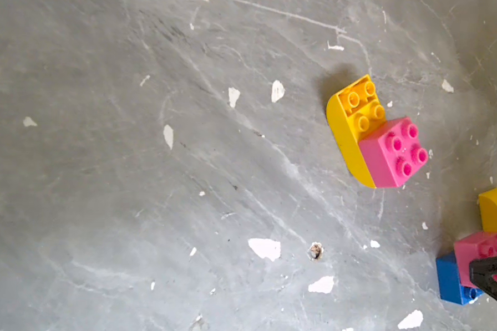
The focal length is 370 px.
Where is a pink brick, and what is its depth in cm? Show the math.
Pixel: (395, 156)
Opposite edges: (383, 125), (406, 180)
Size in pixels = sqrt((406 - 383)^2 + (180 - 125)^2) = 60 px
True size ≈ 3.4 cm
Depth = focal length * true size / size in pixels = 370 * 3.4 / 60 = 21.0 cm
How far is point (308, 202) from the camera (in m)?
0.238
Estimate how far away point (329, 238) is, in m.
0.245
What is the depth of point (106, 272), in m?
0.177
